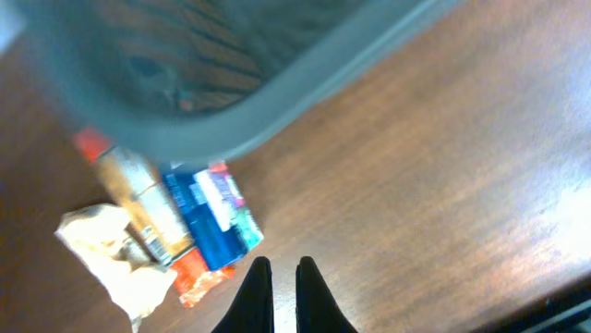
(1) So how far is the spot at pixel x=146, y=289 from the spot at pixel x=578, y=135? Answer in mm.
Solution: 556
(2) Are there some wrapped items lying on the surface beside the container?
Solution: Yes, several colourful wrapped items are lying beside the container.
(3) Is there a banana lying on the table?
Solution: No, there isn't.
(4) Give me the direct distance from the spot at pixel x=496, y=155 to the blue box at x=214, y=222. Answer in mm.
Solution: 328
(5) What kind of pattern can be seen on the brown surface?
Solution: Wood grain.
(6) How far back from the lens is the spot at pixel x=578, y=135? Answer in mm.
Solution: 316
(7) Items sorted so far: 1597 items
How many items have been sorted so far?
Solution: 1597 items.
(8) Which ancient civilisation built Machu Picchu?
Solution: Machu Picchu was built by the Inca civilisation in the 15th century.
